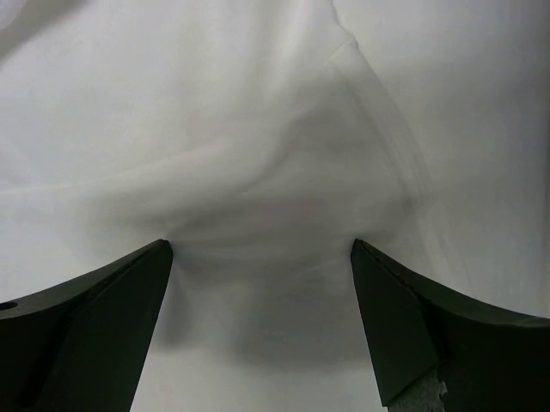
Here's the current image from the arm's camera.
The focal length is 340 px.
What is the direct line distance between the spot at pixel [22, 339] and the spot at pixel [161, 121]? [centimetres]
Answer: Around 9.5 cm
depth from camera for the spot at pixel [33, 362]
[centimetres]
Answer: Around 6.5 cm
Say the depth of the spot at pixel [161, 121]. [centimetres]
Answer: Around 13.6 cm
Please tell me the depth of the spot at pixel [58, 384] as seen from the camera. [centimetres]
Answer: Around 7.4 cm
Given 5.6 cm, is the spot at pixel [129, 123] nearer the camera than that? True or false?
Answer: False
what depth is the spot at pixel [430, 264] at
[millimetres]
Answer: Around 154 mm
